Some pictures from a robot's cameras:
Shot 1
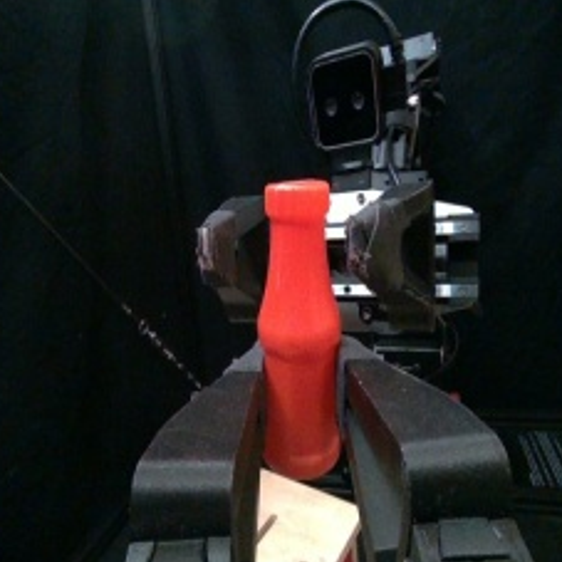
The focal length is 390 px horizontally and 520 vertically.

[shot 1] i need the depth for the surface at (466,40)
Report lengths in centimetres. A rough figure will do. 53
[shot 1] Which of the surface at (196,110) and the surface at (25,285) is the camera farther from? surface at (196,110)
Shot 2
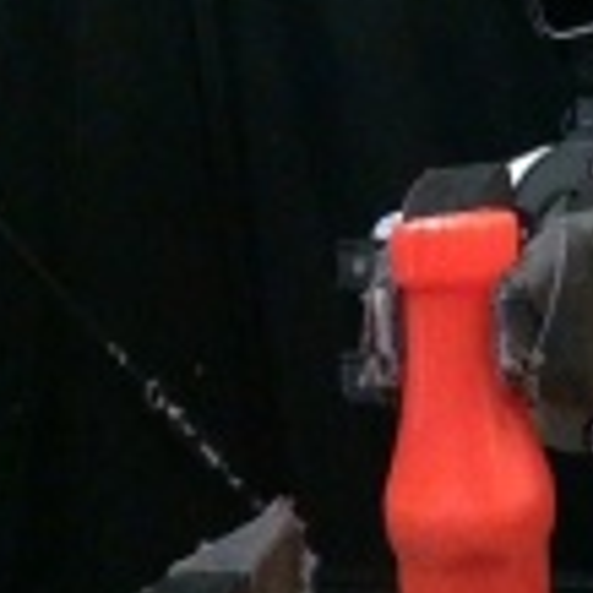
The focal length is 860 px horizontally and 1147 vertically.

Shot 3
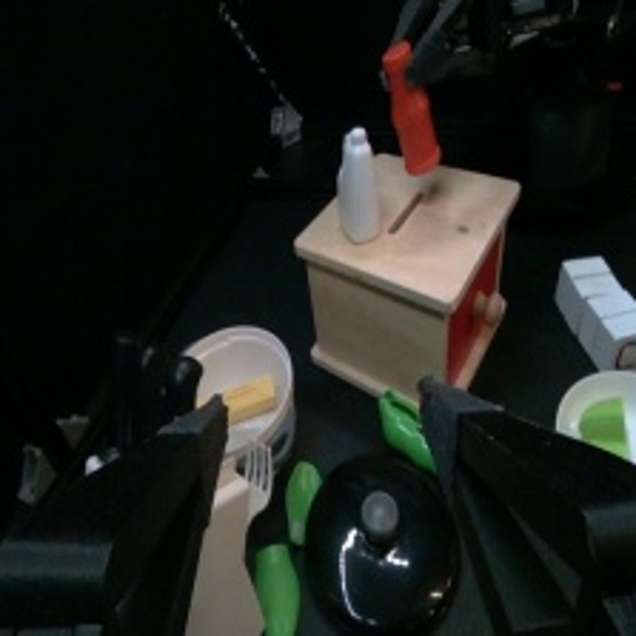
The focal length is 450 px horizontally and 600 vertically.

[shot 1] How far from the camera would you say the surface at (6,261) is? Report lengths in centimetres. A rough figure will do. 41
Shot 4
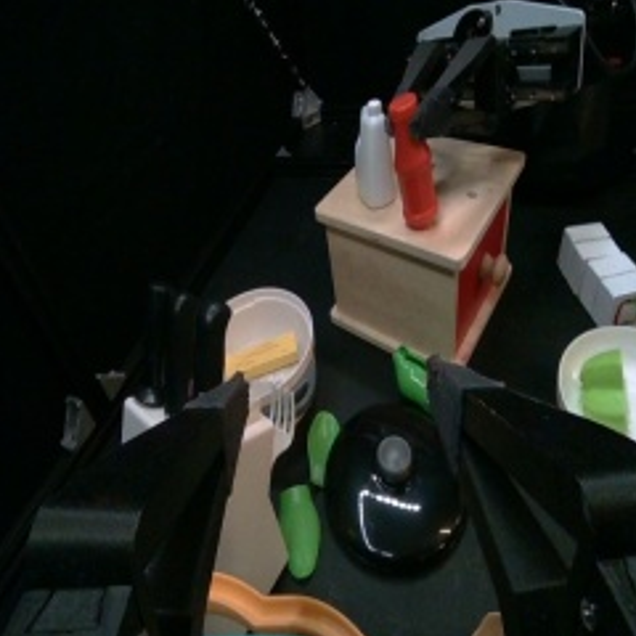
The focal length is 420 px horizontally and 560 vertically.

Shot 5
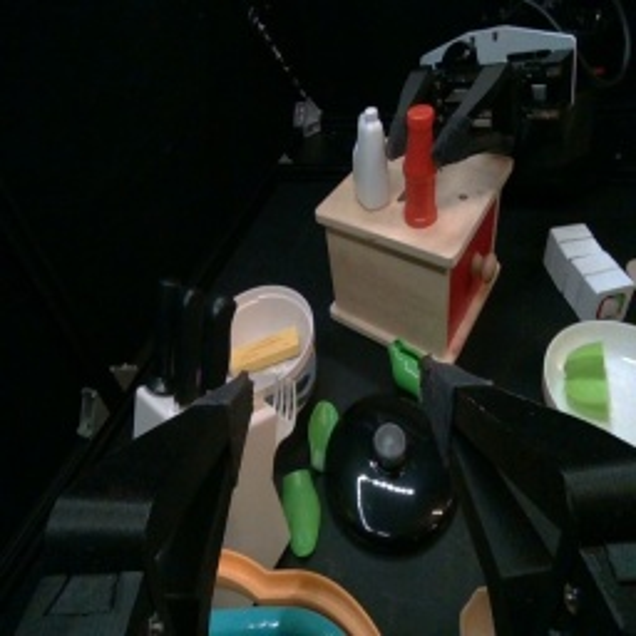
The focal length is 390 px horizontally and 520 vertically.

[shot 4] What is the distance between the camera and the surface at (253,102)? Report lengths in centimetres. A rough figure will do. 61
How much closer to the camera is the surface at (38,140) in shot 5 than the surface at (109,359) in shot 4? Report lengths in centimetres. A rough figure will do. 10
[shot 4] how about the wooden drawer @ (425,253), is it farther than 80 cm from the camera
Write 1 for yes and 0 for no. 0
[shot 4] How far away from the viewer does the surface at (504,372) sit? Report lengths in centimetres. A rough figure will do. 38
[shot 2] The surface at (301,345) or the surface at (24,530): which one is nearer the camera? surface at (24,530)
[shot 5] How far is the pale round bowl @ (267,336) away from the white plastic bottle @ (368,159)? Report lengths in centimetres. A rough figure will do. 18
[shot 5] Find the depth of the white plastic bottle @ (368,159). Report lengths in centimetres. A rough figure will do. 34
